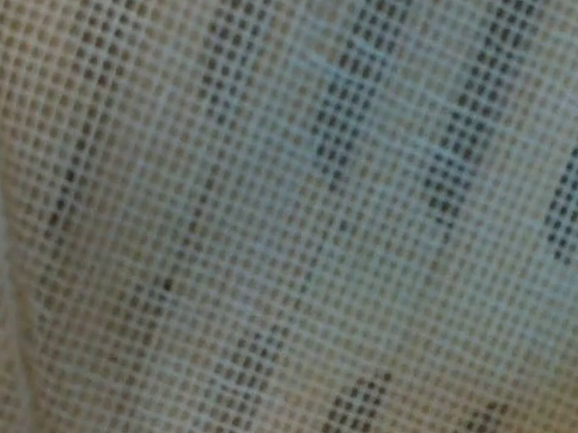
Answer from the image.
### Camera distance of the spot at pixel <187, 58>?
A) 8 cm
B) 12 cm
B

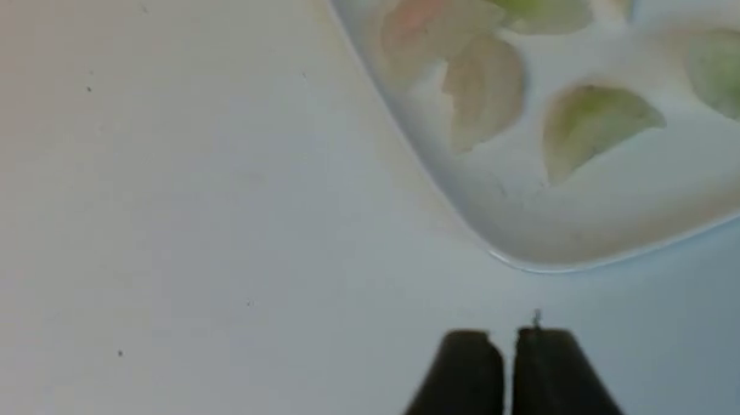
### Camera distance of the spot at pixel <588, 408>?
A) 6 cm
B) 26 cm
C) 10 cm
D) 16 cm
C

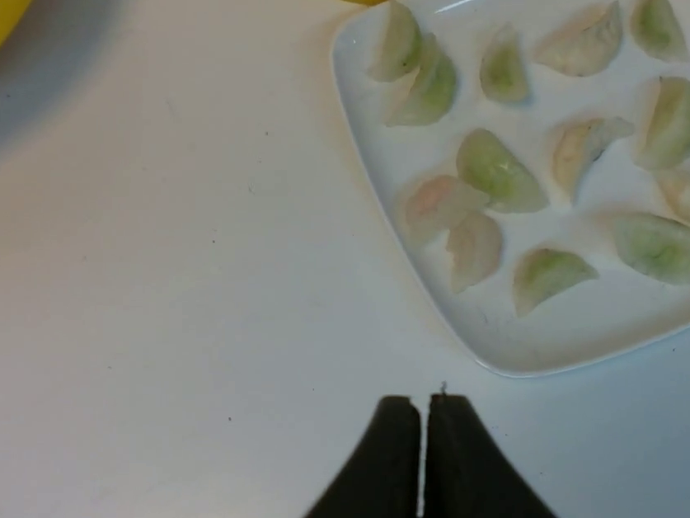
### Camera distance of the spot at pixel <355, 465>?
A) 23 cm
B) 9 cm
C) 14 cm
B

